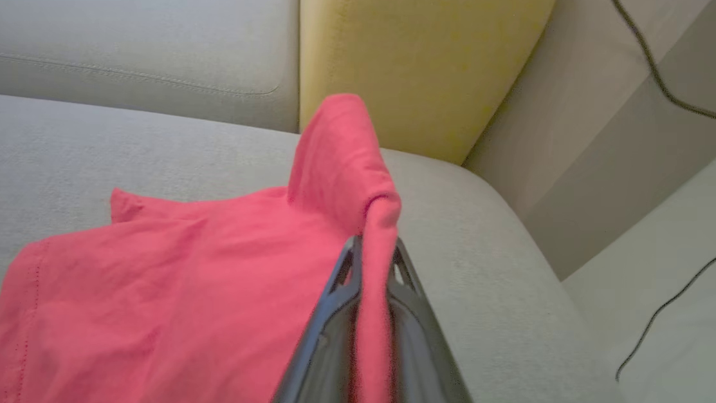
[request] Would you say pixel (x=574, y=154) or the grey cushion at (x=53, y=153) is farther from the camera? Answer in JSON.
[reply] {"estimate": "pixel (x=574, y=154)"}
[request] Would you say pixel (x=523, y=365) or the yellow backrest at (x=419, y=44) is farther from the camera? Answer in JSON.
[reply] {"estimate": "yellow backrest at (x=419, y=44)"}
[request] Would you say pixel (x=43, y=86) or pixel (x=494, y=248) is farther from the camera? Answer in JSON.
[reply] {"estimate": "pixel (x=43, y=86)"}
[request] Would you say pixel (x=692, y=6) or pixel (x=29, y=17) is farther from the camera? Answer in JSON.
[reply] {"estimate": "pixel (x=29, y=17)"}
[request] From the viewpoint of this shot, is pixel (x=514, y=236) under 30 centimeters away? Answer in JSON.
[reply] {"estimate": false}
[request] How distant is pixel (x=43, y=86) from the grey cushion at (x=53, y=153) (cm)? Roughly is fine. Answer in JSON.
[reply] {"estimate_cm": 23}
